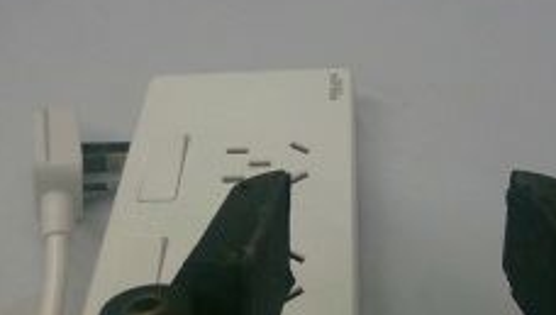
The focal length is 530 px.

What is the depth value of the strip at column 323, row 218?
Depth: 17.7 centimeters.
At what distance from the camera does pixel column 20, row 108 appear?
Depth: 26.8 centimeters.
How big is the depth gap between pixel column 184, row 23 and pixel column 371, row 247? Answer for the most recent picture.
Depth difference is 9.6 centimeters.
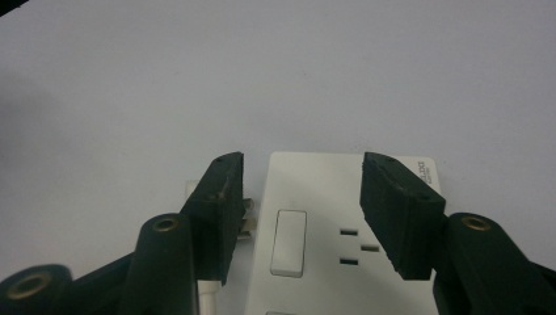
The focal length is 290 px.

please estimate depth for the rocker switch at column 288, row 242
It's about 12.8 centimeters away.
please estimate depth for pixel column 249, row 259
It's roughly 15.1 centimeters from the lens.
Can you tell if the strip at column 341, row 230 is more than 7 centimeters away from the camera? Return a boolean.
True
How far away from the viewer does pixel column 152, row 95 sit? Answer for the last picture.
Pixel column 152, row 95 sits about 22.3 centimeters away.
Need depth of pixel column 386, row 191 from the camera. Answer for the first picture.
Roughly 20.8 centimeters from the viewpoint.
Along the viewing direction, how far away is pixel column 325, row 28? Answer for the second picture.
Looks like 23.9 centimeters.
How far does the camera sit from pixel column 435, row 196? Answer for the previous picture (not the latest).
Roughly 20.4 centimeters from the viewpoint.
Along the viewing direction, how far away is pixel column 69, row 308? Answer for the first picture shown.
The depth is 20.0 centimeters.
